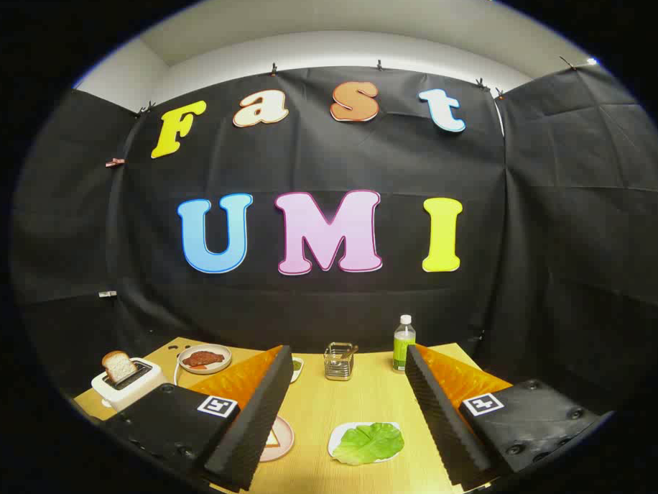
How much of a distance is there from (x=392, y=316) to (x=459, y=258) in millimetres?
367

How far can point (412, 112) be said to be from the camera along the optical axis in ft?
2.631

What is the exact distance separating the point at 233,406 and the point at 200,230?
36.22 inches

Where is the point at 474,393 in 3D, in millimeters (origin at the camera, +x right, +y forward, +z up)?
(60, 67, -72)

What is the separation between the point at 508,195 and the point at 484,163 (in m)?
0.191

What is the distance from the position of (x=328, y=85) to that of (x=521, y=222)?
3.498 feet

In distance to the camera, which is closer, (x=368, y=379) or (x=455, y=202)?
(x=368, y=379)

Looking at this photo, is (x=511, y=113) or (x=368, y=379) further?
(x=511, y=113)

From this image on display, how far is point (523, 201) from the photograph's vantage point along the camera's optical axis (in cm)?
72.2

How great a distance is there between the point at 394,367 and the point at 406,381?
0.222 ft

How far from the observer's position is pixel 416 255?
813 millimetres

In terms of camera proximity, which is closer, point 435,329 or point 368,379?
point 368,379

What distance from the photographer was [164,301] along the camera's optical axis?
87.3cm

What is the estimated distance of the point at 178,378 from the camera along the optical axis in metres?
0.520

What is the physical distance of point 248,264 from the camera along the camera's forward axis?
837 millimetres

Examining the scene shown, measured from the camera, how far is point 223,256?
0.838 metres

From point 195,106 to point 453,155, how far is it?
1286 millimetres

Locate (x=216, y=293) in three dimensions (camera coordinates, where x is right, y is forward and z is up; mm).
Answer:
(-452, 850, -204)

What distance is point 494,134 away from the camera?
2.566 ft

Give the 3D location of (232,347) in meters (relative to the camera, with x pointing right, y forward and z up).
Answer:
(-0.396, 0.806, -0.451)

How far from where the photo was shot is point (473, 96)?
78.2cm
